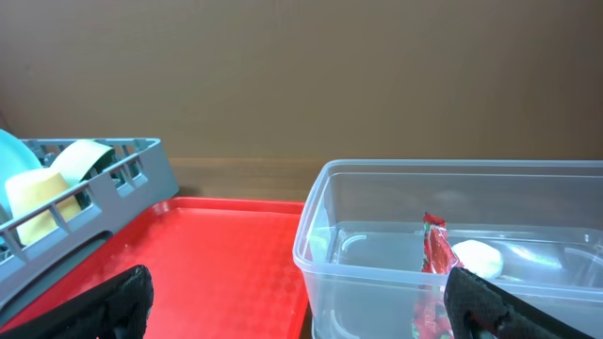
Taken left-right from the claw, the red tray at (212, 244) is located twelve centimetres to the left.
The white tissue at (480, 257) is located twenty-eight centimetres from the end effector's fingertips.
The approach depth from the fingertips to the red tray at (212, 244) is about twenty-six centimetres.
